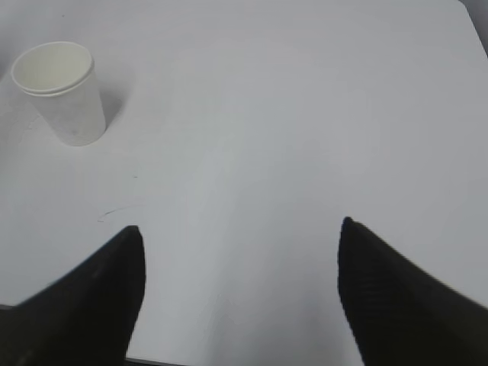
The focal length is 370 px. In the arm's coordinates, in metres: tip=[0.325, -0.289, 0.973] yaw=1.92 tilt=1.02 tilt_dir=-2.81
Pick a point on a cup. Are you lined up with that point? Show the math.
Cup: pixel (62, 91)
Where the gripper would land, going straight down: (229, 350)
Offset right in the image ≈ -0.156 m
Offset up in the image ≈ 0.210 m
Image right, in the arm's axes = (cos(yaw), sin(yaw)) = (cos(1.92), sin(1.92)) = (-0.342, 0.940)
Image up, in the arm's axes = (-sin(yaw), cos(yaw)) = (-0.940, -0.342)
Move = offset right × image right + offset up × image up = -0.156 × (-0.342, 0.940) + 0.210 × (-0.940, -0.342) = (-0.144, -0.218) m
New position = tip + move = (0.325, -0.289) + (-0.144, -0.218) = (0.181, -0.507) m
Distance to move = √((-0.144)² + (-0.218)²) = 0.261 m
Lined up (within 0.02 m)? 0.261 ≥ 0.02, so no
